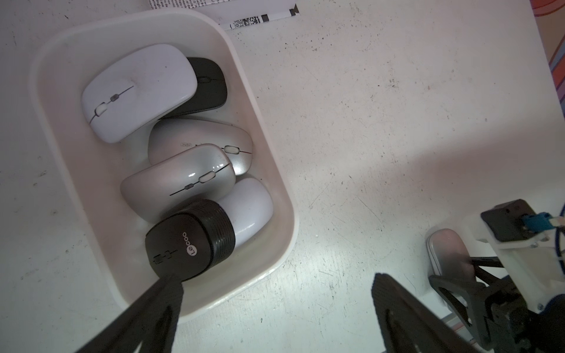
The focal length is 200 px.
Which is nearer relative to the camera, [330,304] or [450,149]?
[330,304]

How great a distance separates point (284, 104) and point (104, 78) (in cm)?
18.8

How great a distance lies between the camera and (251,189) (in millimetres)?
232

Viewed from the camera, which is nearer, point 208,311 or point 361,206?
point 208,311

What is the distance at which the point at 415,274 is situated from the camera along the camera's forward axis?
0.941ft

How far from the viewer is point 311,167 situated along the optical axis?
266 millimetres

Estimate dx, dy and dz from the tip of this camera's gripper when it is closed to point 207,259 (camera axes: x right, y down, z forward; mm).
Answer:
(-70, 24, 86)

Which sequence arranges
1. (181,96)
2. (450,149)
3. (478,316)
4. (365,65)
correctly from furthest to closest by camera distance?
(450,149), (365,65), (478,316), (181,96)

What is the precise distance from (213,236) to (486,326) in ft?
1.018

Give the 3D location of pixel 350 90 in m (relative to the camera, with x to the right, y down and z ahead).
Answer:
(0.098, -0.114, 0.289)

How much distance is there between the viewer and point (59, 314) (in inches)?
7.65

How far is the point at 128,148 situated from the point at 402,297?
270 millimetres

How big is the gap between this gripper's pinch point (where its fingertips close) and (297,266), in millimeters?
168

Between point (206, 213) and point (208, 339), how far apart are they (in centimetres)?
14.5

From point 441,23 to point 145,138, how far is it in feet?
1.608

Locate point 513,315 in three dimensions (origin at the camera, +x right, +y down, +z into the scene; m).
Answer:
(0.234, 0.135, 0.200)

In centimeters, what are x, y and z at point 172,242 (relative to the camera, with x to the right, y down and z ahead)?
(-10.6, 6.2, 18.8)

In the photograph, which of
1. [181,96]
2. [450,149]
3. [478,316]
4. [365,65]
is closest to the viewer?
[181,96]

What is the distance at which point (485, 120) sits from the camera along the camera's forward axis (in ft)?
1.127

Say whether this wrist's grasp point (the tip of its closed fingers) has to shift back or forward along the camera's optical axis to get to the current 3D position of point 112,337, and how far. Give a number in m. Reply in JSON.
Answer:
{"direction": "back", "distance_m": 0.036}

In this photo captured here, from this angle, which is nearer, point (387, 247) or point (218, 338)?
point (218, 338)

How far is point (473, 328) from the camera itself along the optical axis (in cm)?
23.3

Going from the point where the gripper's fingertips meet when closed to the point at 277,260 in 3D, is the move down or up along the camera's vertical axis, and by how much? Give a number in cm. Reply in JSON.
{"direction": "down", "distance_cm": 3.3}

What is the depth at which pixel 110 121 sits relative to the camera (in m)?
0.189

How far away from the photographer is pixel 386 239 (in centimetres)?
28.1

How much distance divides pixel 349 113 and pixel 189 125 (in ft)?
0.694

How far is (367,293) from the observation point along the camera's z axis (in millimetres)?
268
